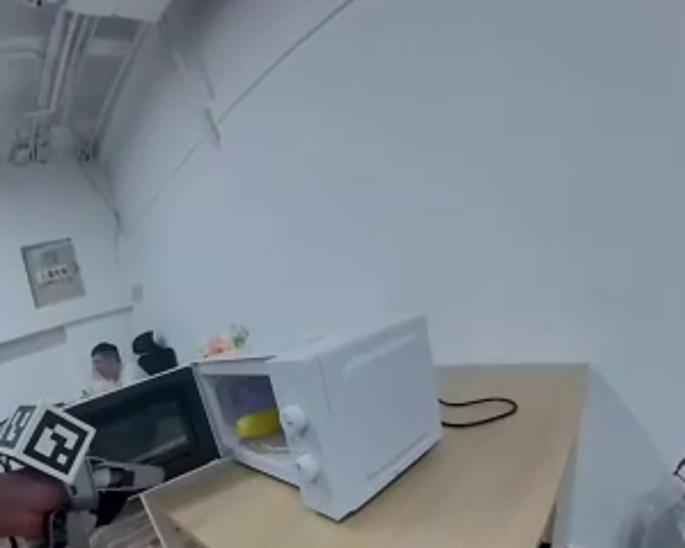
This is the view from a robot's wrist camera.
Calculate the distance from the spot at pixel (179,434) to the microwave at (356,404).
approximately 461 mm
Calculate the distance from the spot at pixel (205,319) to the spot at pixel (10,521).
approximately 2145 mm
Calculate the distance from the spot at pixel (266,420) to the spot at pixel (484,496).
approximately 464 mm
